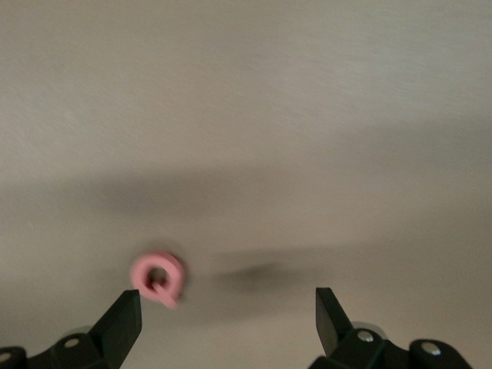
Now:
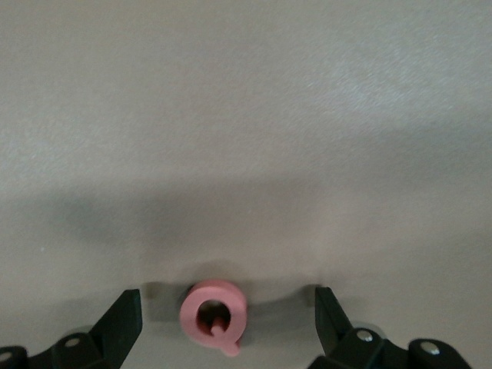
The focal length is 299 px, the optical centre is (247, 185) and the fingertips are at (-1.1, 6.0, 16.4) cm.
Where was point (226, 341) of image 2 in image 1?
[166, 297]
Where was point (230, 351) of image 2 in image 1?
[170, 305]
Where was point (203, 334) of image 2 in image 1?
[149, 291]
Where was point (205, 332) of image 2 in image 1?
[151, 289]
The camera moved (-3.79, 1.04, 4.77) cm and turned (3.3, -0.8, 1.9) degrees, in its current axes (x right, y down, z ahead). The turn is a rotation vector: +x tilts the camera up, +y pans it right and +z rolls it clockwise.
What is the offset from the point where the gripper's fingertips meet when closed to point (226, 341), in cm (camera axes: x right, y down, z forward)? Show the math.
In image 1: (166, 297)
Lens distortion: small
With the camera's turn undone = (166, 297) rotated by (-3.3, 0.8, -1.9) degrees = (173, 319)
Shift in x = 173 − 226 = -53 px
Pixels from centre = 173 − 247 = -74 px
Depth = (focal length × move right − pixels from centre × move ahead) / shift = (299 × (-3.79) − (-74) × 4.77) / (-53) = (-1133.21 − (-352.98)) / (-53) = -780.23 / (-53) = 14.7 cm
Right of the camera = (x − centre x) × depth / focal length = (226 − 247) × 14.7 / 299 = -1.0 cm
Down from the camera = (y − centre y) × depth / focal length = (341 − 185) × 14.7 / 299 = 7.7 cm
From the fingertips = (right, down, depth) − fingertips = (-1.0, 7.7, 14.7) − (-1.1, 6.0, 16.4) = (0.1, 1.7, -1.7) cm
Between the fingers? maybe
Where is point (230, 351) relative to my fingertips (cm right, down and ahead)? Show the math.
In image 1: (170, 305)
Lens distortion: small
With the camera's turn undone = (170, 305) rotated by (-3.3, 0.8, -1.9) degrees = (177, 328)
Shift in x = 177 − 230 = -53 px
Pixels from centre = 177 − 247 = -70 px
Depth = (focal length × move right − pixels from centre × move ahead) / shift = (299 × (-3.79) − (-70) × 4.77) / (-53) = (-1133.21 − (-333.9)) / (-53) = -799.31 / (-53) = 15.1 cm
Right of the camera = (x − centre x) × depth / focal length = (230 − 247) × 15.1 / 299 = -0.9 cm
Down from the camera = (y − centre y) × depth / focal length = (351 − 185) × 15.1 / 299 = 8.4 cm
From the fingertips = (right, down, depth) − fingertips = (-0.9, 8.4, 15.1) − (-1.1, 6.0, 16.4) = (0.2, 2.4, -1.3) cm
Between the fingers? no
